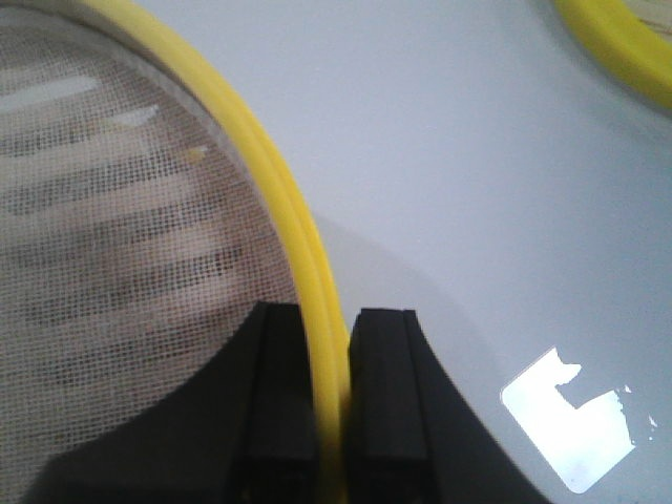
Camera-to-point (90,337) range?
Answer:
roughly 14.7 cm
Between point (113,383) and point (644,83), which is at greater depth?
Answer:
point (644,83)
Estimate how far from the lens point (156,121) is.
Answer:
roughly 15.8 cm
